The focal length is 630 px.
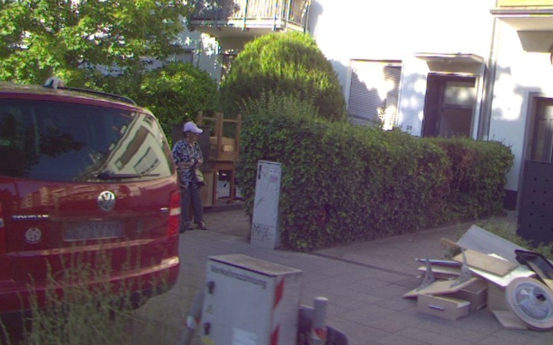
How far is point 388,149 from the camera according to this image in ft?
29.1

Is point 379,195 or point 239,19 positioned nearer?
point 379,195

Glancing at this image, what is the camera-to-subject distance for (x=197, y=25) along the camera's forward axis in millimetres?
18578

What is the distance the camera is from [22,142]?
135 inches

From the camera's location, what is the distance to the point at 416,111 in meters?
15.3

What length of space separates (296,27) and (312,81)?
302 cm

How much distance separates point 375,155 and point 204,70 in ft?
40.4

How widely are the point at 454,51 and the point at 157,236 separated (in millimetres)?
11859

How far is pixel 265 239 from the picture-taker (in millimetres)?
8278

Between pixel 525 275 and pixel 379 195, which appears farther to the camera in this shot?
pixel 379 195

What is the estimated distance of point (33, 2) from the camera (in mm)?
17404

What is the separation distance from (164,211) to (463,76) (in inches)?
450

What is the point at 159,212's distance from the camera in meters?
4.49

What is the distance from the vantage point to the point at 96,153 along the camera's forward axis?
165 inches

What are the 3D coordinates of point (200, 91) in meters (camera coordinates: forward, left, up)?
(17.46, 1.93, 2.07)

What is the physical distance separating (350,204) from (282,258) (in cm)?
126

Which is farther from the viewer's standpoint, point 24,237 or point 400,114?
point 400,114

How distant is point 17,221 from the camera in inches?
151

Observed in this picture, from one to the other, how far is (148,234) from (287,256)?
12.1ft

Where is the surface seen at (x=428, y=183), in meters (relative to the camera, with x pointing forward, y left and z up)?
(9.73, -2.38, -0.17)

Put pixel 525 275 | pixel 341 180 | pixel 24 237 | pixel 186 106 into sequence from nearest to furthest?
pixel 24 237, pixel 525 275, pixel 341 180, pixel 186 106

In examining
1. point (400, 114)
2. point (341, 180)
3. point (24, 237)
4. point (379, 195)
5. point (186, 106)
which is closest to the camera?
point (24, 237)

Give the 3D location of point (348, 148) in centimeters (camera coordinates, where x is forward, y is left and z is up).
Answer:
(813, -93, 30)
